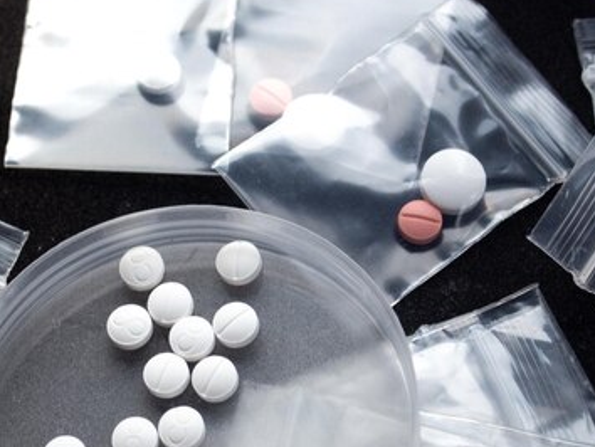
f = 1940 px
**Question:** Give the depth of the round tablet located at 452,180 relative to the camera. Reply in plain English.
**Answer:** Measured from the camera, the round tablet located at 452,180 is 0.339 meters away.

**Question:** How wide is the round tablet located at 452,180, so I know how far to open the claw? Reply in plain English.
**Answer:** The span of the round tablet located at 452,180 from edge to edge is 0.012 meters.

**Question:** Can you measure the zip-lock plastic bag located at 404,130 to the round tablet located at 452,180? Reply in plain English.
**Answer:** Between the zip-lock plastic bag located at 404,130 and the round tablet located at 452,180, the distance is 0.016 meters.

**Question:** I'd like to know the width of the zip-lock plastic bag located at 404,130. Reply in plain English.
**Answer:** Measured across, the zip-lock plastic bag located at 404,130 comes to 0.039 meters.

